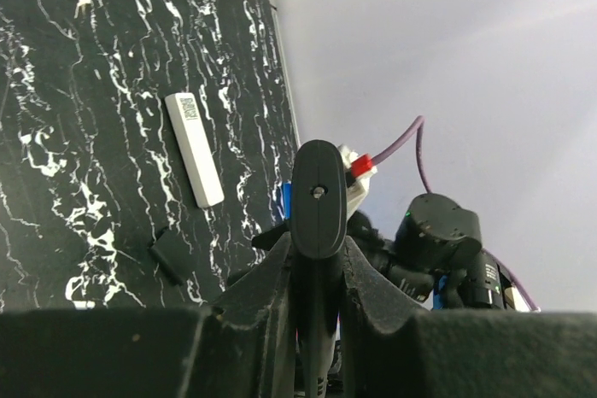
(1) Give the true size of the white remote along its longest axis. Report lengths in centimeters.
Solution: 14.8
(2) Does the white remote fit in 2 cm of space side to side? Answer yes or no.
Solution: No.
